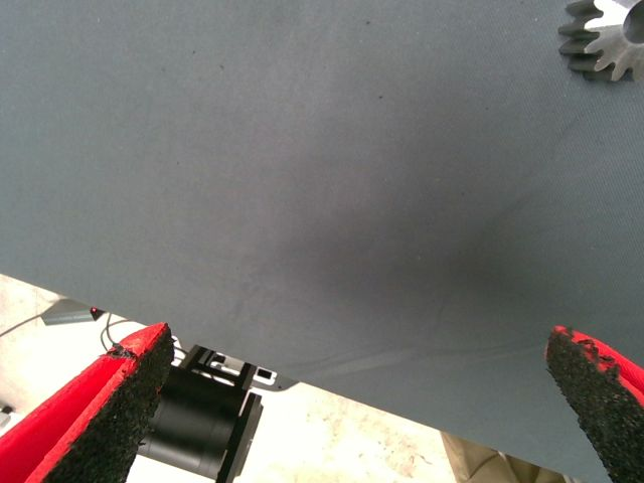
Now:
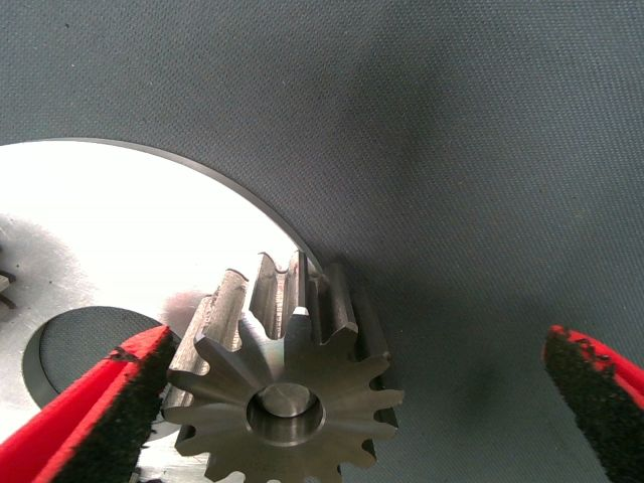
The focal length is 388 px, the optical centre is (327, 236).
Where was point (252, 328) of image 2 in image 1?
out of view
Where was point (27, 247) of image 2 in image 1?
out of view
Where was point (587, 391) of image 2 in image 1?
on the gripper
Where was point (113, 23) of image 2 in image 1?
out of view
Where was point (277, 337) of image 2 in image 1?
out of view
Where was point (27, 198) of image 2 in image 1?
out of view
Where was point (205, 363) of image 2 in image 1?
out of view
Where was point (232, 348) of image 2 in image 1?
out of view
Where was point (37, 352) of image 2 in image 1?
out of view
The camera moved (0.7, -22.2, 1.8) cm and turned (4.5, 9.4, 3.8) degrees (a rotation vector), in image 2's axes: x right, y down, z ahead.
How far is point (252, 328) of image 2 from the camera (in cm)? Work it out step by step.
Same point in image 1: out of view, so can't triangulate
Estimated depth: about 7.2 cm
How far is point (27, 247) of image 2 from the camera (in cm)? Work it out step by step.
Same point in image 1: out of view, so can't triangulate
Estimated depth: about 9.3 cm
